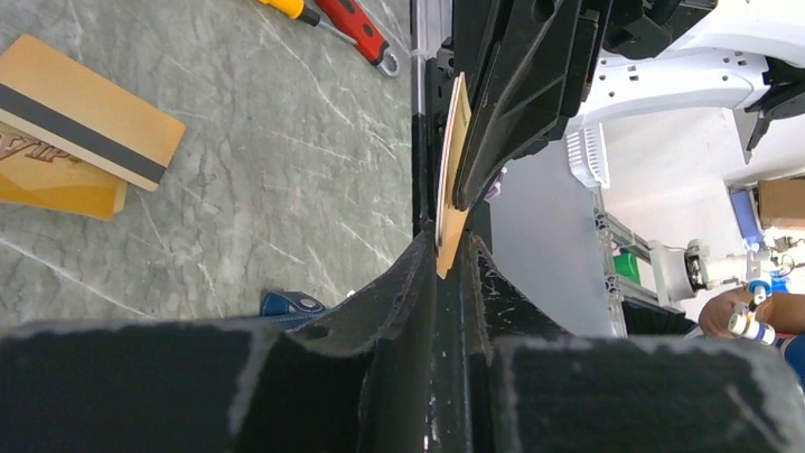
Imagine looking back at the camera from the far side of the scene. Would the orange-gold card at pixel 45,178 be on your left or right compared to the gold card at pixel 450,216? right
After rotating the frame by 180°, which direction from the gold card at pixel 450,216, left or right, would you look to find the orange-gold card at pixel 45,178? right
